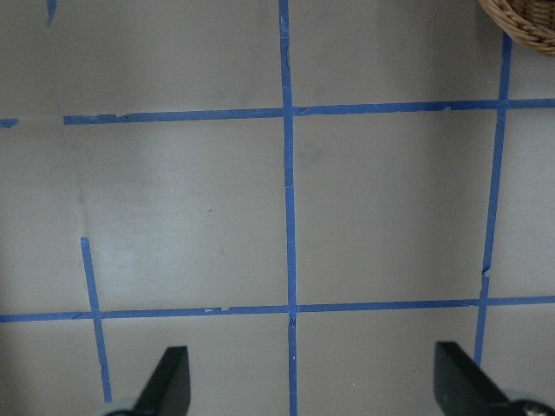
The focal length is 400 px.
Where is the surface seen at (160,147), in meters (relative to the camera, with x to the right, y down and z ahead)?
(-0.134, -0.068, 0.456)

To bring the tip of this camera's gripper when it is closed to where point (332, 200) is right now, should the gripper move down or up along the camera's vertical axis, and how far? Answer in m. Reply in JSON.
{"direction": "up", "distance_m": 0.066}

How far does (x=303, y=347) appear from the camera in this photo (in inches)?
20.36

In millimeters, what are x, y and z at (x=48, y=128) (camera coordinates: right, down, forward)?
(-258, -89, 450)

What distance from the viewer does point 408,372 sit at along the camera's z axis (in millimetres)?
526

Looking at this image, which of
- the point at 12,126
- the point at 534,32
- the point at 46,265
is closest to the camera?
the point at 534,32

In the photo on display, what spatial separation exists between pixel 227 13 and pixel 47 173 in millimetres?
272

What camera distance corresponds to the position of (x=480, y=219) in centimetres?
47.7

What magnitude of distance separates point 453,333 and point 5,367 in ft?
1.907

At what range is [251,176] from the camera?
464mm

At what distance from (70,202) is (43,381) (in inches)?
9.92

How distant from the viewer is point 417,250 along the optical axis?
1.594 ft

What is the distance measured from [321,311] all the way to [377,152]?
8.13 inches

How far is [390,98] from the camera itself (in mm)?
443

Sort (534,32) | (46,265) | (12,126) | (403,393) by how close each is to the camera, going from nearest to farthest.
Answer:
(534,32)
(12,126)
(46,265)
(403,393)

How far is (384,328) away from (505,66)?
334 millimetres

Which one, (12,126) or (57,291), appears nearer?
(12,126)

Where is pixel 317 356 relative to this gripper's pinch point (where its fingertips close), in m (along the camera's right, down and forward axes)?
(0.038, 0.134, 0.360)

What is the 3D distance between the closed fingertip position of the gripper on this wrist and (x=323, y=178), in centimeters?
32.0

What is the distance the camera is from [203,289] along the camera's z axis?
0.497m

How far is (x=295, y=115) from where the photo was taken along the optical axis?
1.468ft

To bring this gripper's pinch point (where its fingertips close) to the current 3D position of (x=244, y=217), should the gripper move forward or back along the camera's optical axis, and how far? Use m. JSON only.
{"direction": "forward", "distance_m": 0.315}

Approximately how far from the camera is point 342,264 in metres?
0.490

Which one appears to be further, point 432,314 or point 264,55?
point 432,314

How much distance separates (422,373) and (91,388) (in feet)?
1.431

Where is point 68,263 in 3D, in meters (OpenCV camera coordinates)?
(-0.255, 0.067, 0.489)

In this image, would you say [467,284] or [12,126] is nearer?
[12,126]
